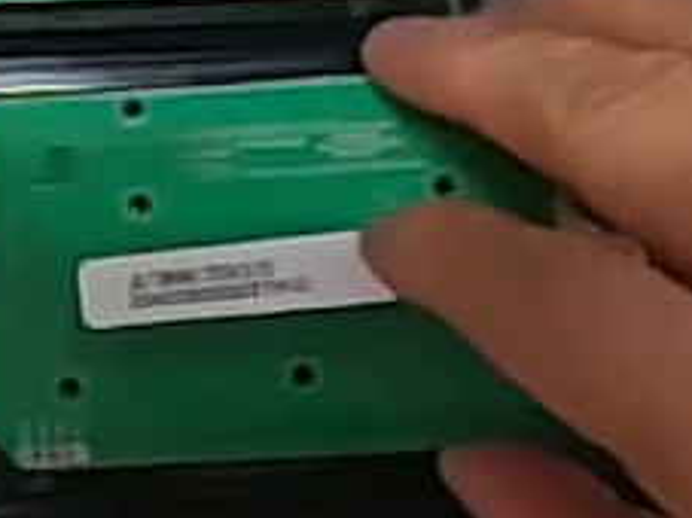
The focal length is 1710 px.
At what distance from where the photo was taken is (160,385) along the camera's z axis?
0.251m

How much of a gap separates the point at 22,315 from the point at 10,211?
0.015m

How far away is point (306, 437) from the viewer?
0.253 meters

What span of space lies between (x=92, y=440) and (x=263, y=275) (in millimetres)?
35

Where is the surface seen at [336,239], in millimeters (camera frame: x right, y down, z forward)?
(-1, -3, 249)

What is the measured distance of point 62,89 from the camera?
245 mm

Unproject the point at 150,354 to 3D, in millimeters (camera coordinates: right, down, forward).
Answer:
(-28, 14, 250)

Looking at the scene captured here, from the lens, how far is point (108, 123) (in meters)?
0.244

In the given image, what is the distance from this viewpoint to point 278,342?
251 millimetres

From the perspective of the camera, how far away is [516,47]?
222mm

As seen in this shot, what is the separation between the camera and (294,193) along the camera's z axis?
0.811 feet

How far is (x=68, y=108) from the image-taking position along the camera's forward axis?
243mm

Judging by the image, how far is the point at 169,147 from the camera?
245mm

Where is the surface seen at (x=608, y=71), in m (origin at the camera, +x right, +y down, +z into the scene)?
(0.031, -0.023, 0.212)
